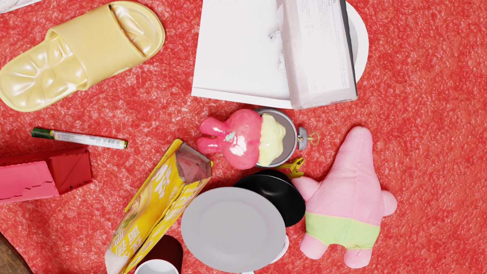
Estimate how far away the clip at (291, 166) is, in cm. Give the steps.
Edge pixels: (275, 169), (303, 157)
Actual size: about 5.1 cm
Apparent size = sqrt((303 - 275)^2 + (169 - 157)^2) = 30 px
Focal length: about 350 px
Distance = focal length * actual size / apparent size = 350 * 5.1 / 30 = 59.5 cm
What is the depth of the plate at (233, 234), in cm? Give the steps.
Edge pixels: (180, 229), (285, 229)
Actual size: about 17.9 cm
Apparent size = 285 - 180 = 105 px
Distance = focal length * actual size / apparent size = 350 * 17.9 / 105 = 59.7 cm
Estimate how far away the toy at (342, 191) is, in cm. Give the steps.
Edge pixels: (356, 126), (355, 268)
Actual size: about 24.2 cm
Apparent size = sqrt((356 - 355)^2 + (268 - 126)^2) = 142 px
Distance = focal length * actual size / apparent size = 350 * 24.2 / 142 = 59.6 cm
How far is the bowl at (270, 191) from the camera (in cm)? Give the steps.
Edge pixels: (247, 175), (302, 218)
Actual size: about 11.6 cm
Apparent size = sqrt((302 - 247)^2 + (218 - 175)^2) = 70 px
Distance = focal length * actual size / apparent size = 350 * 11.6 / 70 = 58.0 cm
